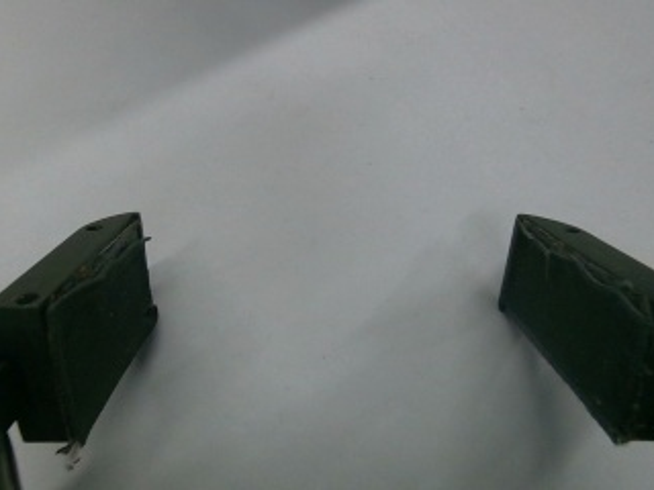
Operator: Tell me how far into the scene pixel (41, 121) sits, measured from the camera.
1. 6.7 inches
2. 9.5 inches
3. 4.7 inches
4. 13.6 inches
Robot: 3. 4.7 inches
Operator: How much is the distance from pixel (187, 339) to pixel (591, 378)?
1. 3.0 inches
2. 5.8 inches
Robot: 1. 3.0 inches
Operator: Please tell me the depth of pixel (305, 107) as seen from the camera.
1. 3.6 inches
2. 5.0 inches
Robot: 2. 5.0 inches
